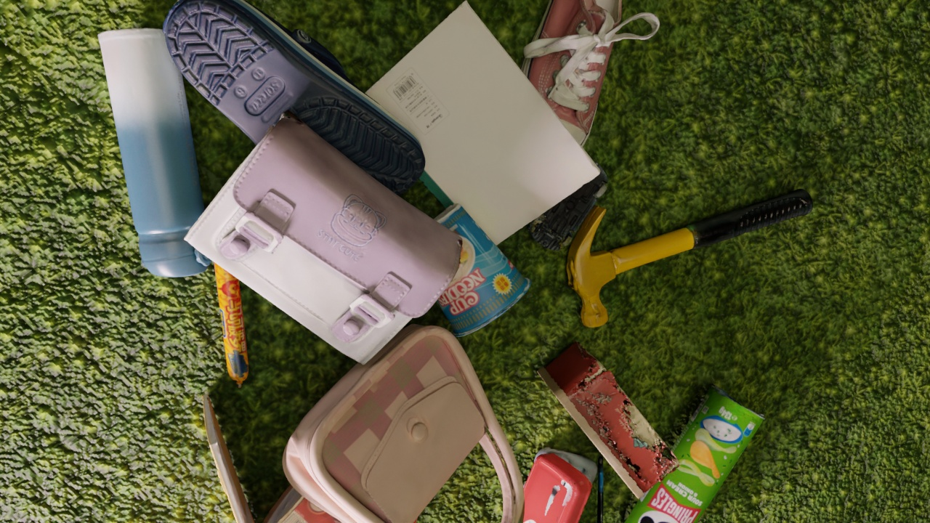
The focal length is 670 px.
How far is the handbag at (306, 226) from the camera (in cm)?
59.1
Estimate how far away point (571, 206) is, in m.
0.702
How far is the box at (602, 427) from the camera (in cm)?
74.2
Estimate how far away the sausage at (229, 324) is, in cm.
66.7
